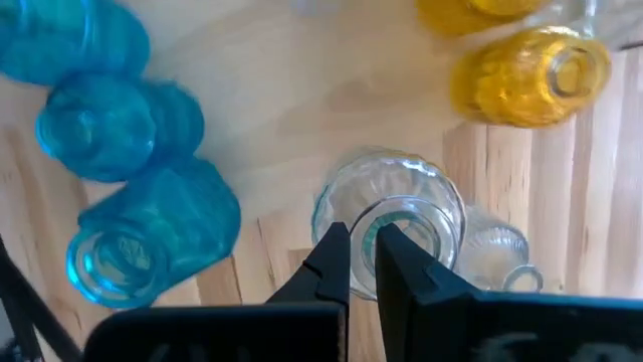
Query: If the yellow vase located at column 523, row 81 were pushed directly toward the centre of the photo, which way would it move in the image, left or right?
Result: left
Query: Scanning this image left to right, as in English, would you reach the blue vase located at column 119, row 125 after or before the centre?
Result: before
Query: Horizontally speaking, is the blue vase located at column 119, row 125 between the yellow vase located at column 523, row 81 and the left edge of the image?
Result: yes
